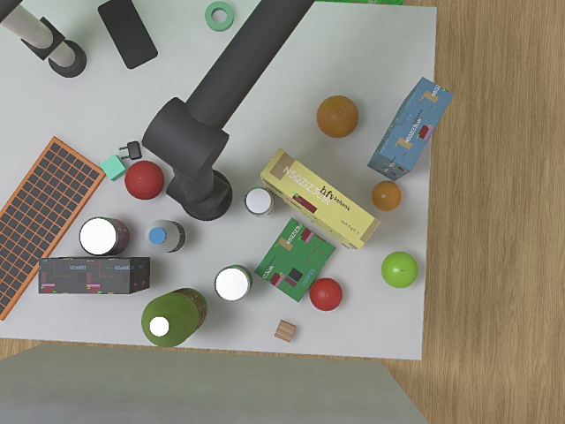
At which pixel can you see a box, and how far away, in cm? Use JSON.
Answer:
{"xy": [410, 130], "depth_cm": 131.8}

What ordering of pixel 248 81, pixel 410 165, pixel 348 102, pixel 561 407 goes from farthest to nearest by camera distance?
pixel 561 407
pixel 348 102
pixel 410 165
pixel 248 81

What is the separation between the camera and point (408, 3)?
7.459 feet

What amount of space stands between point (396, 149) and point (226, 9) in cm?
47.8

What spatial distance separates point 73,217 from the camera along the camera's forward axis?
1.517 meters

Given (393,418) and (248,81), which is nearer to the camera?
(248,81)

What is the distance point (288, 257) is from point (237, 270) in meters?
0.136

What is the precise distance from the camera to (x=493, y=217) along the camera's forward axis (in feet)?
7.360

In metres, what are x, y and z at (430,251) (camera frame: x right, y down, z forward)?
(0.434, 0.115, 2.241)

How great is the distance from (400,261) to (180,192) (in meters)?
0.439

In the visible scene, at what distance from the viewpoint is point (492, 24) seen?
2269 millimetres

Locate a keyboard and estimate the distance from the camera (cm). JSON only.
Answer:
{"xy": [41, 215], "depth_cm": 151.4}

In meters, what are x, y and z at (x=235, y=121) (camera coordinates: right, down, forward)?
(-0.095, -0.182, 1.536)

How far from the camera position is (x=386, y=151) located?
131.7 centimetres

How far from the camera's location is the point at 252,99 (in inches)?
60.54

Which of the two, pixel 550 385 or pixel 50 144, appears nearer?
pixel 50 144

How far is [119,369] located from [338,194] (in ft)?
2.925

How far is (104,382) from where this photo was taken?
67.05 inches

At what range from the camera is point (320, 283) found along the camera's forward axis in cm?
146.9
